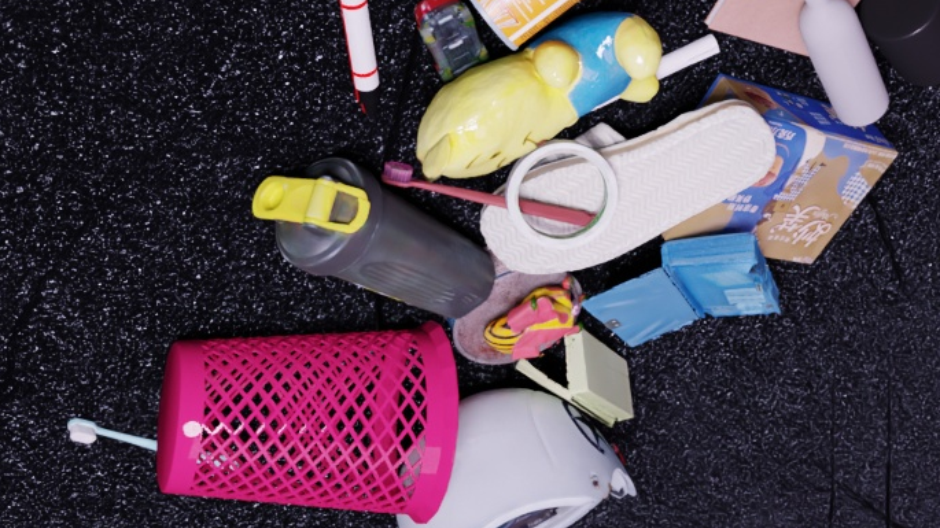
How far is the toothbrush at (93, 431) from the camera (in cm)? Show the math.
Edges: (66, 427), (206, 432)
Physical size across the line of sight ~ 12.9 cm
Apparent size = sqrt((206 - 66)**2 + (432 - 427)**2) = 140 px
Focal length ~ 1260 px
Depth = focal length * physical size / apparent size = 1260 * 12.9 / 140 = 116.1 cm
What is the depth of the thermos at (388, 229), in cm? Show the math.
Edges: (265, 178), (467, 314)
Physical size across the line of sight ~ 20.4 cm
Apparent size = sqrt((467 - 265)**2 + (314 - 178)**2) = 244 px
Depth = focal length * physical size / apparent size = 1260 * 20.4 / 244 = 105.3 cm
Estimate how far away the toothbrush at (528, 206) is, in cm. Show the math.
Edges: (382, 171), (595, 217)
Physical size across the line of sight ~ 18.6 cm
Apparent size = sqrt((595 - 382)**2 + (217 - 171)**2) = 218 px
Depth = focal length * physical size / apparent size = 1260 * 18.6 / 218 = 107.5 cm
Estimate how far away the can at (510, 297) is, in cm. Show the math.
Edges: (455, 349), (567, 275)
Physical size across the line of sight ~ 12.8 cm
Apparent size = sqrt((567 - 455)**2 + (349 - 275)**2) = 134 px
Depth = focal length * physical size / apparent size = 1260 * 12.8 / 134 = 120.4 cm
